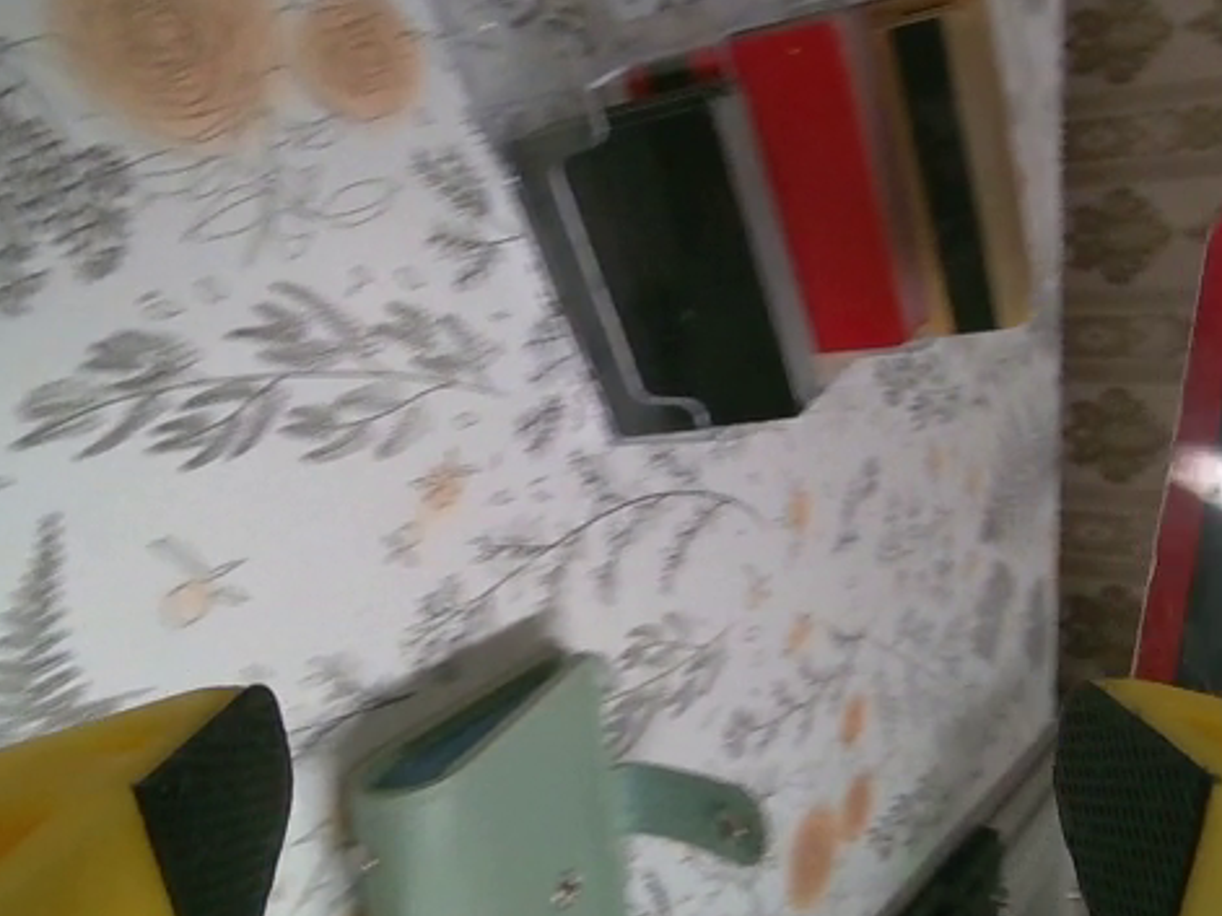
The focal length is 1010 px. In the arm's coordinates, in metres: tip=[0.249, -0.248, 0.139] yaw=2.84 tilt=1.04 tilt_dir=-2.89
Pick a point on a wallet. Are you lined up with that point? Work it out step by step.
Wallet: at (491, 818)
Where the gripper would land if lowered vertically: (48, 583)
Offset right in the picture ≈ 0.082 m
Offset up in the picture ≈ -0.064 m
Picture right, in the arm's axes = (cos(yaw), sin(yaw)) = (cos(2.84), sin(2.84)) = (-0.955, 0.297)
Picture up, in the arm's axes = (-sin(yaw), cos(yaw)) = (-0.297, -0.955)
Move = offset right * picture right + offset up * picture up = 0.082 * (-0.955, 0.297) + (-0.064) * (-0.297, -0.955) = (-0.059, 0.085) m
Goal = tip + move = (0.249, -0.248) + (-0.059, 0.085) = (0.190, -0.163) m
Length of the move = sqrt((-0.059)^2 + 0.085^2) = 0.103 m
Lined up (within 0.02 m)? 0.103 >= 0.02, so no
